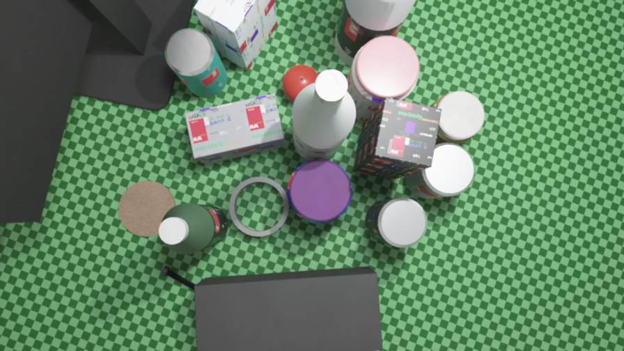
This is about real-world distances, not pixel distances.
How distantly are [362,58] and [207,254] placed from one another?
0.377 metres

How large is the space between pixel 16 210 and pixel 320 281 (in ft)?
1.256

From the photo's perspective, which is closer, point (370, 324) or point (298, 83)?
point (370, 324)

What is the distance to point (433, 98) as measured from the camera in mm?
725

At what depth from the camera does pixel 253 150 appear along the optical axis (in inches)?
26.45

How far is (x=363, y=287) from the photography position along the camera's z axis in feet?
2.030

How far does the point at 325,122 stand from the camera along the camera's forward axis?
1.594 feet

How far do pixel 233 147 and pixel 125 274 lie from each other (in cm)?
26.8

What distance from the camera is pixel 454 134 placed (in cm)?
59.6

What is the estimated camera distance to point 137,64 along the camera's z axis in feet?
2.309

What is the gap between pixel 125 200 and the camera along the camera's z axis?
2.269ft

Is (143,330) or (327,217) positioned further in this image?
(143,330)

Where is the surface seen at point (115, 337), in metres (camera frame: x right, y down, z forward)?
(-0.300, 0.247, 0.678)

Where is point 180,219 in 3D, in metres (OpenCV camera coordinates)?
(-0.148, 0.050, 0.500)

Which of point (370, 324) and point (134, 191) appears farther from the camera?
point (134, 191)

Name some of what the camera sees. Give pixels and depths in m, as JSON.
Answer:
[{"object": "can", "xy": [196, 62], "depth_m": 0.593}, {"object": "jar", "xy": [381, 74], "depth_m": 0.570}, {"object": "box", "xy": [290, 311], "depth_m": 0.613}]

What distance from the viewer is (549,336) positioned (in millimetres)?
699

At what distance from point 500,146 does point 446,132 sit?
17.7 cm
